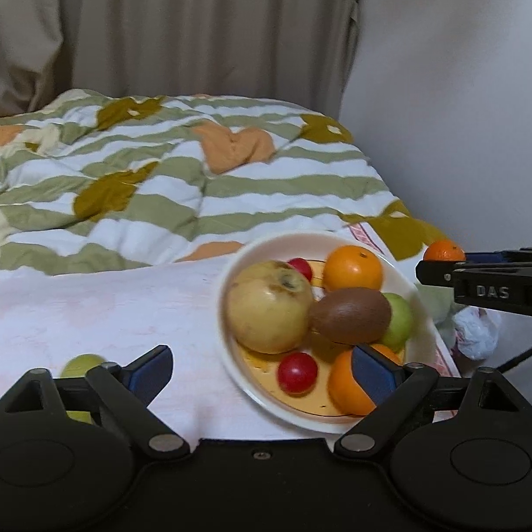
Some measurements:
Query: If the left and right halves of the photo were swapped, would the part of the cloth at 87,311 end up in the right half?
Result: yes
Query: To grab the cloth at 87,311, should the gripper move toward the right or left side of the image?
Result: left
